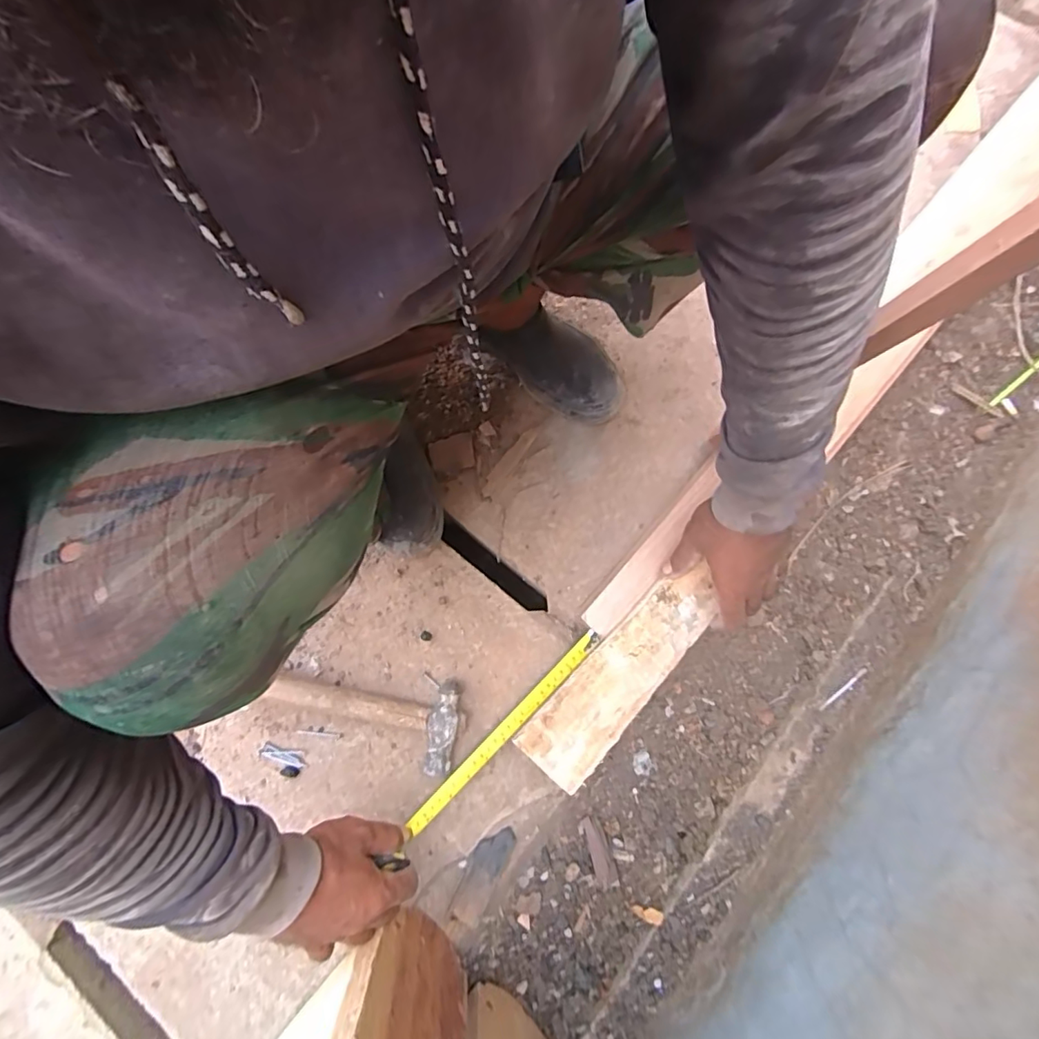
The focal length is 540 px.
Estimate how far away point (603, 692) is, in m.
0.555
